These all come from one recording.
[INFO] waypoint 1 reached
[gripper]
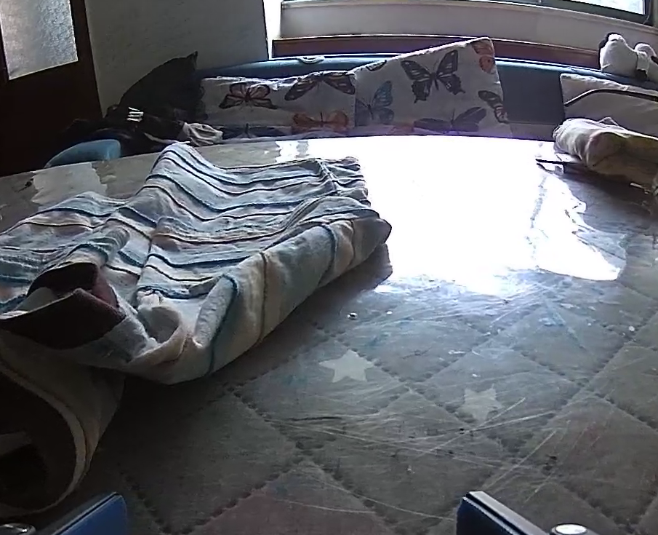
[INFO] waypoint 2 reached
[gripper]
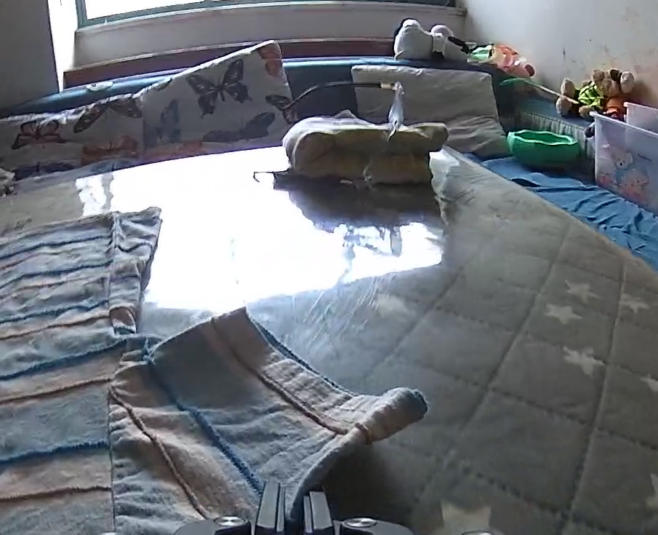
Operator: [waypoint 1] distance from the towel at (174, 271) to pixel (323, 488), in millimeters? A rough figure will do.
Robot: 192 millimetres
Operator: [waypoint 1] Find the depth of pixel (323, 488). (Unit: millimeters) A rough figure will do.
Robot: 167 millimetres
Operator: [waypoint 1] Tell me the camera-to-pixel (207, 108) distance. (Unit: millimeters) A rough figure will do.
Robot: 2011 millimetres
